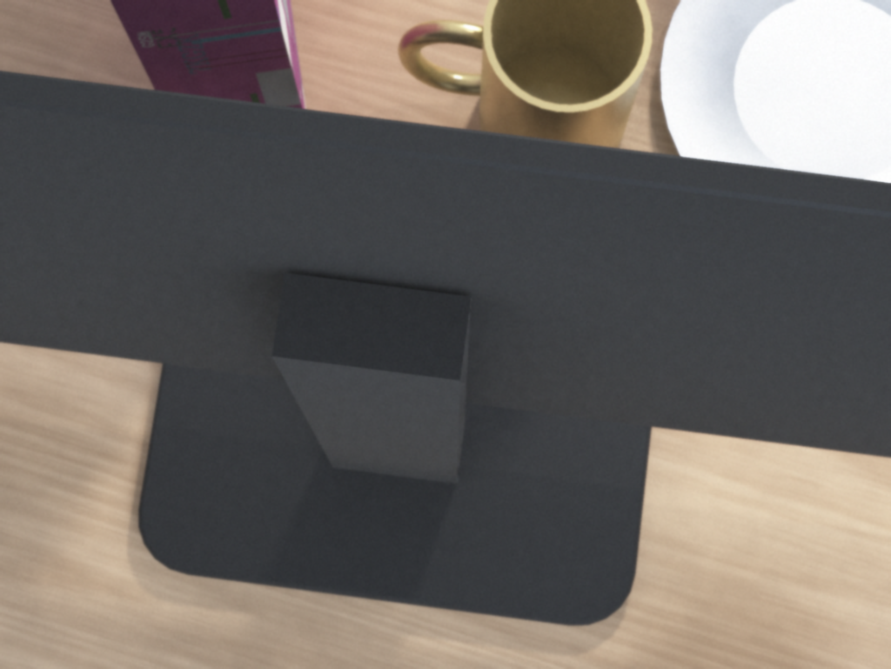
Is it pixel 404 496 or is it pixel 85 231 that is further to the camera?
pixel 404 496

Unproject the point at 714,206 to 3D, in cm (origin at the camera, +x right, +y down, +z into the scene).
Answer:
(6.0, -2.9, 39.3)

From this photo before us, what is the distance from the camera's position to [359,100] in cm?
81.7

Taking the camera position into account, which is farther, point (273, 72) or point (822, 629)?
point (822, 629)

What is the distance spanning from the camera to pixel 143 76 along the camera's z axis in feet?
2.688

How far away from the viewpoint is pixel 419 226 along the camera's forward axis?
17.54 inches

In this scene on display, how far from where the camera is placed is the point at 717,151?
0.799m

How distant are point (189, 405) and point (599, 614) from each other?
0.203m

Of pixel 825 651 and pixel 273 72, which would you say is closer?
pixel 273 72

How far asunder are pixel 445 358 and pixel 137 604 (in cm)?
31.7

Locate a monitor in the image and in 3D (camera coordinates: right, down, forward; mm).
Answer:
(385, 325), at (-17, -3, 510)

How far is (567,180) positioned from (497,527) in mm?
397

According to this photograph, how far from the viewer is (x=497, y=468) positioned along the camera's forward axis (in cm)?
77.3

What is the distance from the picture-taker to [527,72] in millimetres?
815

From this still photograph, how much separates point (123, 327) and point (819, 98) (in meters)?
0.350

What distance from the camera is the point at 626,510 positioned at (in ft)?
2.524

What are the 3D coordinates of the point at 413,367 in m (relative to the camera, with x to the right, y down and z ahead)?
(-0.009, 0.009, 0.508)

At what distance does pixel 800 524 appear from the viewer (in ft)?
2.552
